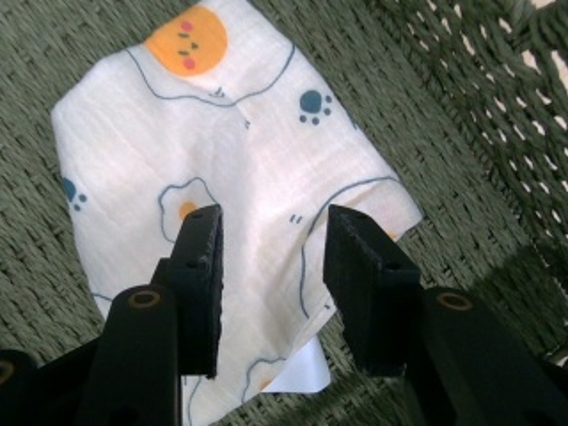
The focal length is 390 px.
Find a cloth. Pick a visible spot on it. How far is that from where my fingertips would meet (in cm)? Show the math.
Where the fingertips would meet: pixel (274, 238), depth ≈ 11.4 cm
Cloth: pixel (203, 121), depth ≈ 16.3 cm
Ahead = object depth − fingertip depth = 16.3 − 11.4 = 4.9 cm
Right of the fingertips ≈ -2.6 cm
Down from the fingertips ≈ -4.6 cm
Straight-line distance = √(ahead² + right² + down²) = √(4.9² + (-2.6)² + (-4.6)²) = 7.2 cm
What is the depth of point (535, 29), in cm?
11.9
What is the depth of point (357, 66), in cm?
18.6
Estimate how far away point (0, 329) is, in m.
0.192
